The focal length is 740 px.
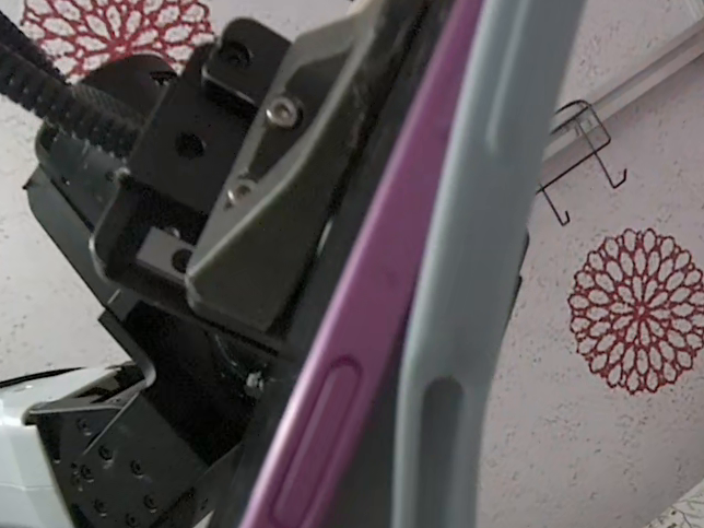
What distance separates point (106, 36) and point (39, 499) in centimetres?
52.0

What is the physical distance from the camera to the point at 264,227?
0.168 meters

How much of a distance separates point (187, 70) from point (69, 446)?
17.5cm

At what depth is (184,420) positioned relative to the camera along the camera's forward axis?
278 millimetres

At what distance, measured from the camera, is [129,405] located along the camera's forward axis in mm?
288

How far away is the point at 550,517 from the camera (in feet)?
2.441

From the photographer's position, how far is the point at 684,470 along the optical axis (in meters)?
0.755

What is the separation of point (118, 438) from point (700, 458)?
682mm

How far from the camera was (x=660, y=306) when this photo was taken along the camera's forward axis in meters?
0.773

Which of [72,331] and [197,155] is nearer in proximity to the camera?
[197,155]

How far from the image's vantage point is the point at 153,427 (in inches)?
11.14

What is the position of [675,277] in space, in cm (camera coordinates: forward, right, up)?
(77.6, 36.2, -1.2)

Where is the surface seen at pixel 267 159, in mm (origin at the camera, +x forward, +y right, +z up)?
(180, -17, 21)

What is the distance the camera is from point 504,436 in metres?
0.751
